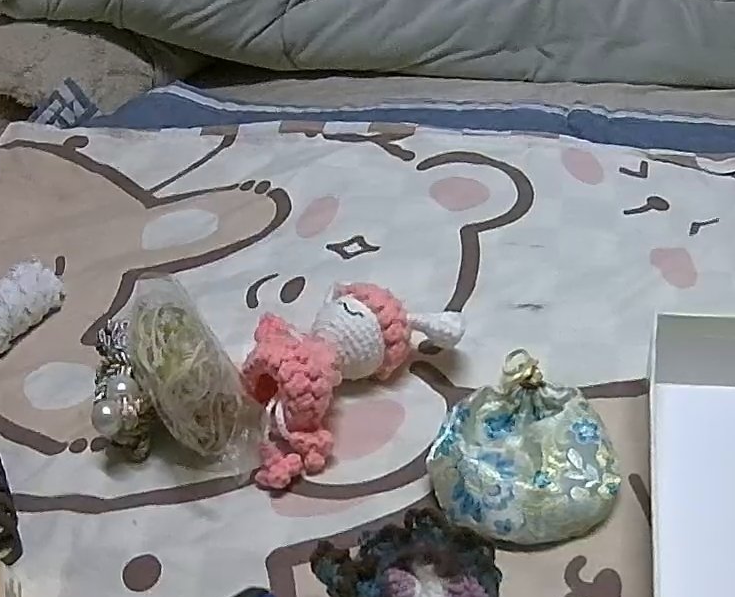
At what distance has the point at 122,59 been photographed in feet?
2.610

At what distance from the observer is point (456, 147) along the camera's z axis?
0.596m

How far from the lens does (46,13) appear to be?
0.747 metres

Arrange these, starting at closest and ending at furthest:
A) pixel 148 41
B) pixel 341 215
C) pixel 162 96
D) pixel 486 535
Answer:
pixel 486 535
pixel 341 215
pixel 162 96
pixel 148 41

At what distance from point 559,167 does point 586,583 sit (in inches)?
13.84

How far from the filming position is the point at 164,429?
0.415 metres

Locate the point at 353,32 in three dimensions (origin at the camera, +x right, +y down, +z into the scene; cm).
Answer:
(-2.4, -28.3, 76.2)

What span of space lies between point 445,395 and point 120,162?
1.336 ft

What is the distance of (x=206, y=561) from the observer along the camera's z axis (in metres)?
0.337

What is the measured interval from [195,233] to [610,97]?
0.416 metres

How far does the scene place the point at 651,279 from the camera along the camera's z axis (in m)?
0.459

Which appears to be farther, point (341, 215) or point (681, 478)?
point (341, 215)

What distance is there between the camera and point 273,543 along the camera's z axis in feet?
1.116

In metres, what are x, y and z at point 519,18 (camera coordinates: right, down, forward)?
(0.145, -0.297, 0.732)

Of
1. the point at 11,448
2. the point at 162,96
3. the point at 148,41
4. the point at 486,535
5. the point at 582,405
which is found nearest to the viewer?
the point at 486,535

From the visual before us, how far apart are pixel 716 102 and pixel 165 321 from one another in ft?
1.880

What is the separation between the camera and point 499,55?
0.746m

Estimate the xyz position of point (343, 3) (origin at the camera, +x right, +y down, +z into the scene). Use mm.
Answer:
(-37, -317, 761)

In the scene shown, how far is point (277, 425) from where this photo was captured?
0.367m

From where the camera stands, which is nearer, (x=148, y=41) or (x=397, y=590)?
(x=397, y=590)

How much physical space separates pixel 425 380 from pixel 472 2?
486mm

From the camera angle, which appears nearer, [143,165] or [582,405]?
[582,405]

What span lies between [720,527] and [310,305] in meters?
0.279
